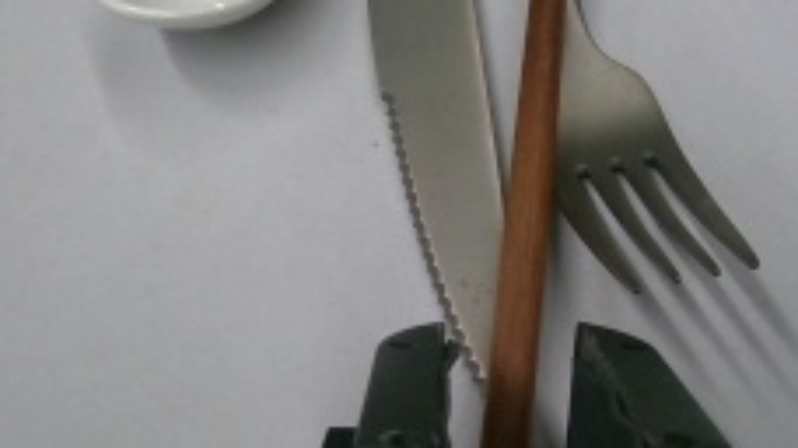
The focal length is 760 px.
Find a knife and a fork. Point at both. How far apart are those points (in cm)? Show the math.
Knife: pixel (421, 1), depth ≈ 15.0 cm
Fork: pixel (617, 141), depth ≈ 13.5 cm
Difference across the image ≈ 4.7 cm
Depth difference = 15.0 - 13.5 = 1.5 cm
Straight-line distance = sqrt(difference across the image^2 + depth difference^2) = sqrt(4.7^2 + 1.5^2) = 4.9 cm
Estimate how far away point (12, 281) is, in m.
0.14
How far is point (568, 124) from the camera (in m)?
0.14
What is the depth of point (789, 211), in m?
0.13
